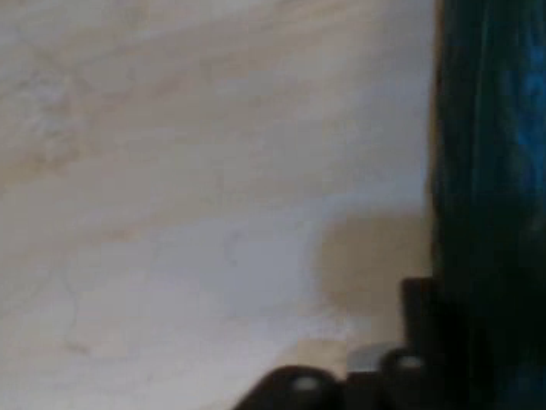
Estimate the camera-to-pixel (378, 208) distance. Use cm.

about 23.2 centimeters

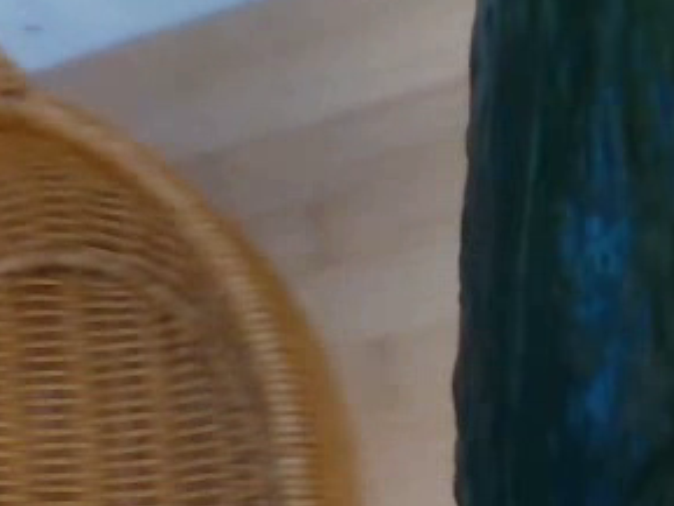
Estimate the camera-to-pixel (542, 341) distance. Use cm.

about 15.1 centimeters

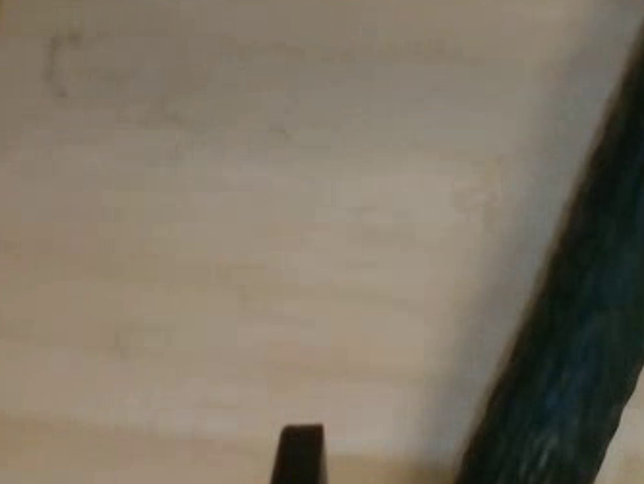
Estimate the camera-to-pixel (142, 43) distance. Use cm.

about 39.5 centimeters

